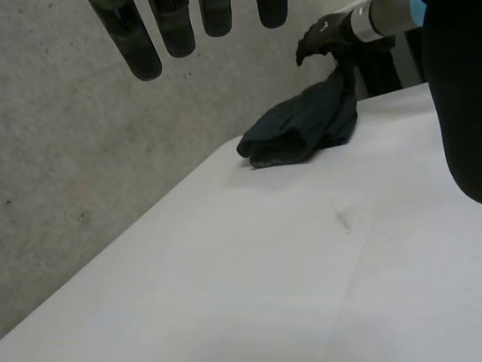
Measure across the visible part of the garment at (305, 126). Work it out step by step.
Actual span ≈ 23.3 cm
Opposite edges: (251, 162), (355, 95)
Apparent span = √((355 - 251)² + (162 - 95)²) = 124 px
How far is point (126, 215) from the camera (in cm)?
72.2
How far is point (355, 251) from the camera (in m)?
0.345
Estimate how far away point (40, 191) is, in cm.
60.3
